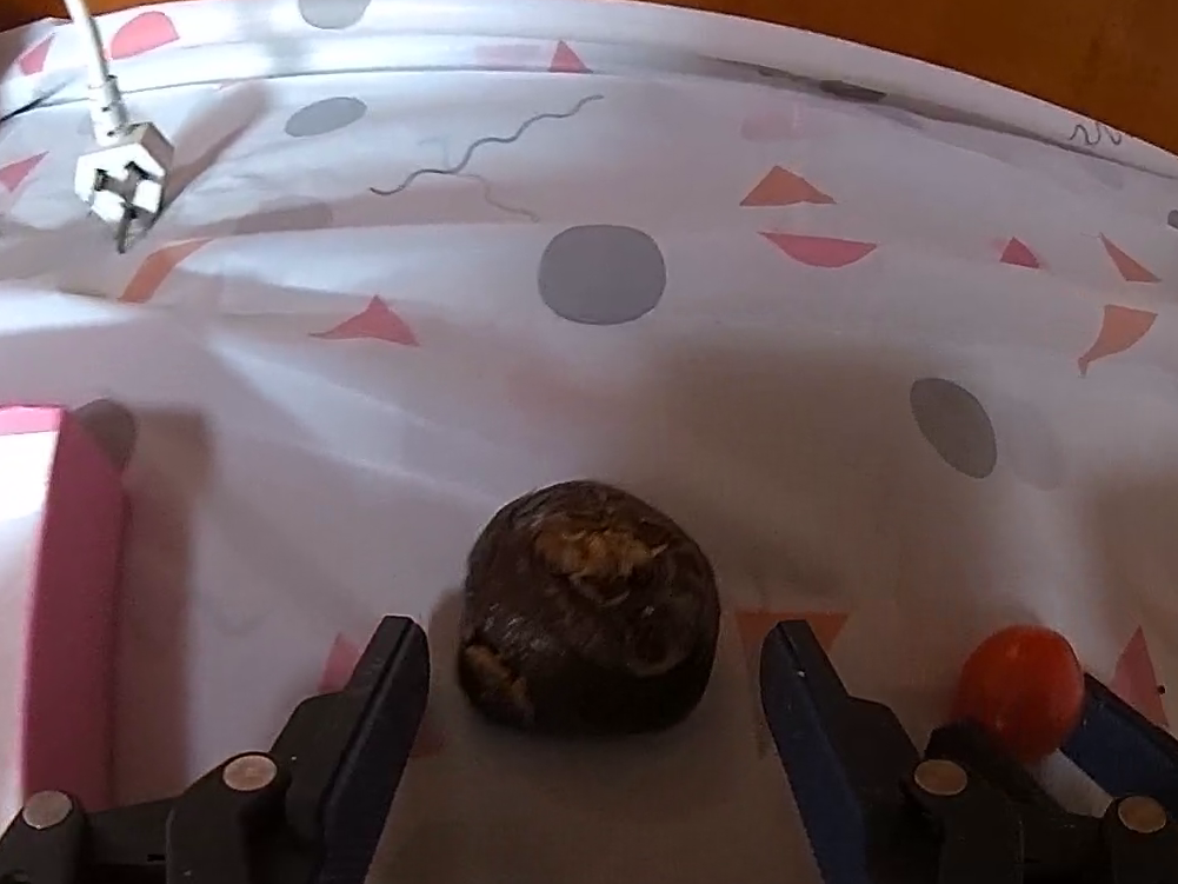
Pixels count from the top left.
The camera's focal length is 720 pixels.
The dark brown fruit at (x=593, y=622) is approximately 1.7 inches in width.
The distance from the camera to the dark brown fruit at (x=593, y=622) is 4.4 inches.
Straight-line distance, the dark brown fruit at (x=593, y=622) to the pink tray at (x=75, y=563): 3.7 inches.
